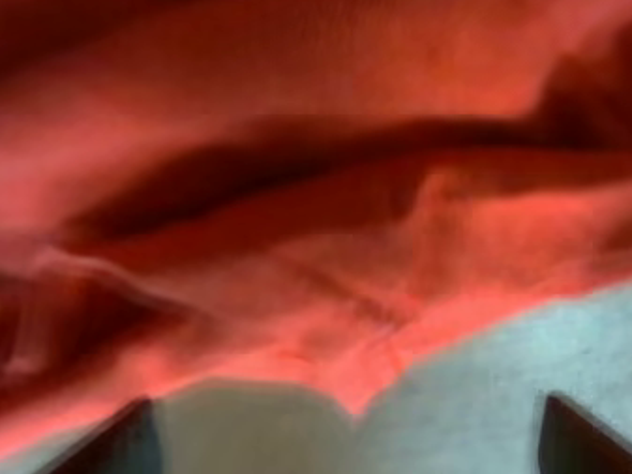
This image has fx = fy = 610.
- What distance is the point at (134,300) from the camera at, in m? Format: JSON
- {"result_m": 0.117}
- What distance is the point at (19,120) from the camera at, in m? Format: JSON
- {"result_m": 0.094}
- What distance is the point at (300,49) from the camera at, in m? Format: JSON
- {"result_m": 0.094}
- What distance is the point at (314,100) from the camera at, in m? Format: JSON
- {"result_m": 0.100}
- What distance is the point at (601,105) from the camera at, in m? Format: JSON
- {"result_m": 0.111}
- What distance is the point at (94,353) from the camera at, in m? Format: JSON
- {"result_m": 0.120}
